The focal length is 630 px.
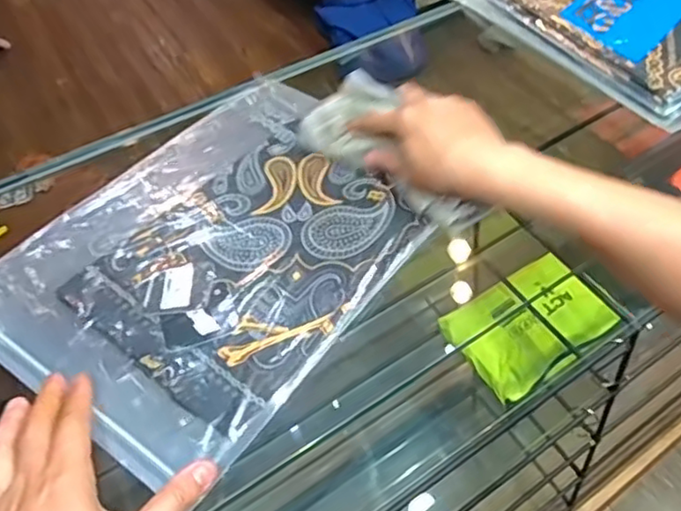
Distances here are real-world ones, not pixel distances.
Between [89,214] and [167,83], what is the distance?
7.630 feet

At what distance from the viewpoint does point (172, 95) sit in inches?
105.80

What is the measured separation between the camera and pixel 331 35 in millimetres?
2531

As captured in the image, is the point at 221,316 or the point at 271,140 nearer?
the point at 221,316

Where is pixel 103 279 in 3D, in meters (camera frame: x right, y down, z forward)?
(-0.184, 0.019, 0.551)

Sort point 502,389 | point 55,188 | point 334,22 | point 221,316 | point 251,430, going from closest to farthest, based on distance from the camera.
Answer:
point 251,430 < point 221,316 < point 502,389 < point 55,188 < point 334,22

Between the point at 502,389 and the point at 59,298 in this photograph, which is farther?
the point at 502,389

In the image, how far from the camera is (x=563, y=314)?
1.108 meters

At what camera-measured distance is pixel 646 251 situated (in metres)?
0.425

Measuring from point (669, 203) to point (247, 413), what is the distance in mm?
332

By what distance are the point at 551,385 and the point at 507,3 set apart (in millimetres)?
675

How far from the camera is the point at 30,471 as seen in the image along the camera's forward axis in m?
0.413

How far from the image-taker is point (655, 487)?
1.462 metres

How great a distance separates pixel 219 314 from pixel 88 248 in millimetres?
142

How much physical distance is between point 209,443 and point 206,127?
0.331m

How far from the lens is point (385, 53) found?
9.105ft

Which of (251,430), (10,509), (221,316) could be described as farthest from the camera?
(221,316)

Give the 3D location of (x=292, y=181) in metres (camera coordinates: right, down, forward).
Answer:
(-0.040, -0.068, 0.596)

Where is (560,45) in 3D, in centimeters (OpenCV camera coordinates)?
(24.3, -23.2, 66.1)

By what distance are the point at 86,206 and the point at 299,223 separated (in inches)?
7.47

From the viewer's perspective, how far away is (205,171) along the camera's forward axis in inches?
24.35

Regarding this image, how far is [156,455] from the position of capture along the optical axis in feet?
1.465

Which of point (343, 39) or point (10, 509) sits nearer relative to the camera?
point (10, 509)
